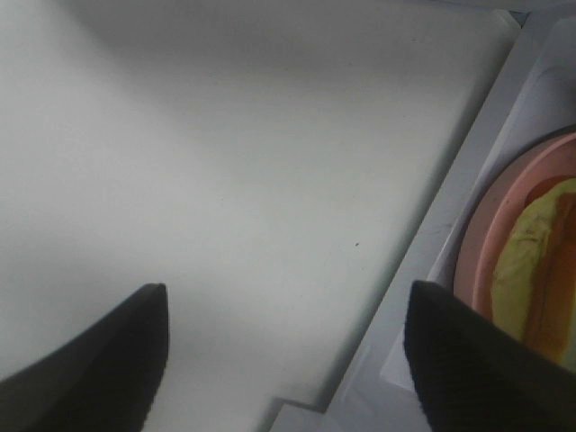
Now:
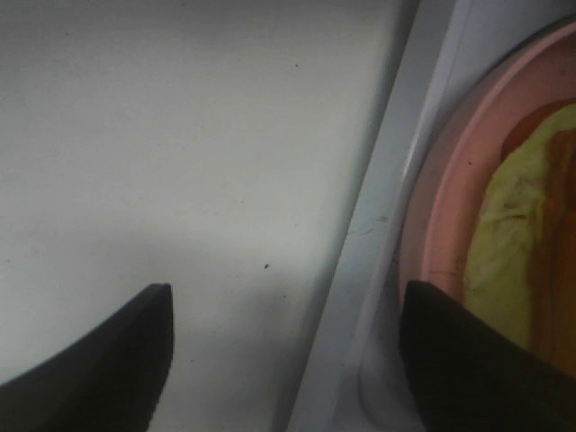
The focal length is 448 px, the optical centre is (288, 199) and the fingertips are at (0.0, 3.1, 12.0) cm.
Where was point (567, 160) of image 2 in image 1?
[567, 210]
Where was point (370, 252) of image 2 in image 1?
[435, 246]
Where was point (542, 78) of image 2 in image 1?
[559, 159]
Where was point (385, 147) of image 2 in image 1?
[454, 180]
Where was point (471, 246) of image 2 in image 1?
[501, 252]
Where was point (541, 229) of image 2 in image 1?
[545, 250]
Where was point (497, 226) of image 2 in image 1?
[519, 243]
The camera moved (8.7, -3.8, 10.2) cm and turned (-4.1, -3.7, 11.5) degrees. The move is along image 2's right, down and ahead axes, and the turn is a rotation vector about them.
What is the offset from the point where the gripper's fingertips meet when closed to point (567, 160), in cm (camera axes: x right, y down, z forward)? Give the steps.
Same point in image 1: (567, 210)
Lens distortion: small
Corrected for the turn = (567, 210) rotated by (4.1, 3.7, -11.5) degrees = (603, 116)
Disparity in y = 116 - 160 = -44 px
Pixels from centre = 116 - 199 = -83 px
Depth = (focal length · move down - pixels from centre · move ahead) / disparity = (448 · (-3.8) - (-83) · 10.2) / (-44) = (-1702.4 - (-846.6)) / (-44) = -855.8 / (-44) = 19.4 cm
Right of the camera ≈ 11.9 cm
Down from the camera ≈ -1.7 cm
Offset = (right, down, depth) - fingertips = (11.9, -1.7, 19.4) - (0.0, 3.1, 12.0) = (11.9, -4.8, 7.4) cm
Would the fingertips close on that exact spot? no
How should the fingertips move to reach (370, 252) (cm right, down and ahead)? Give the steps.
Same point in image 1: (435, 246)
Lens distortion: small
Corrected for the turn = (435, 246) rotated by (4.1, 3.7, -11.5) degrees = (471, 181)
Disparity in x = 471 - 370 = 101 px
Pixels from centre = 471 - 288 = 183 px
Depth = (focal length · move right - pixels from centre · move ahead) / disparity = (448 · 8.7 - 183 · 10.2) / 101 = (3897.6 - 1866.6) / 101 = 2031 / 101 = 20.1 cm
Right of the camera = (x - centre x) · depth / focal length = (370 - 288) · 20.1 / 448 = 3.7 cm
Down from the camera = (y - centre y) · depth / focal length = (252 - 199) · 20.1 / 448 = 2.4 cm
Offset = (right, down, depth) - fingertips = (3.7, 2.4, 20.1) - (0.0, 3.1, 12.0) = (3.7, -0.7, 8.1) cm
Would the fingertips close on that exact spot? no
